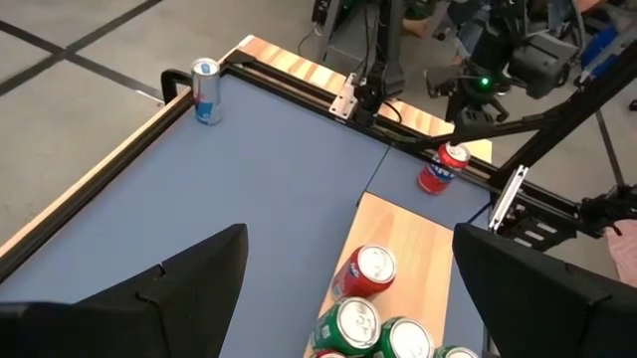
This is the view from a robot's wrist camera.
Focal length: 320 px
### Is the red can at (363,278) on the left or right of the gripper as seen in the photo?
Right, judging by the image.

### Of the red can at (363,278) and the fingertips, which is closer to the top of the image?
The fingertips are closer to the top edge than the red can at (363,278).

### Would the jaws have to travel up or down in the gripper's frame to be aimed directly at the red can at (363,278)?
You'd move down.

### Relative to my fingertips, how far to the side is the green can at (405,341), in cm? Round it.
It comes to 9 cm to the right.

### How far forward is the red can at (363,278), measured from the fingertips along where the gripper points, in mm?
Something like 246 mm.

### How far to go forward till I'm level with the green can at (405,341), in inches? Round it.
The green can at (405,341) is 7 in ahead.

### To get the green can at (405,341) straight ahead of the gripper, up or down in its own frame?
The gripper should go down.

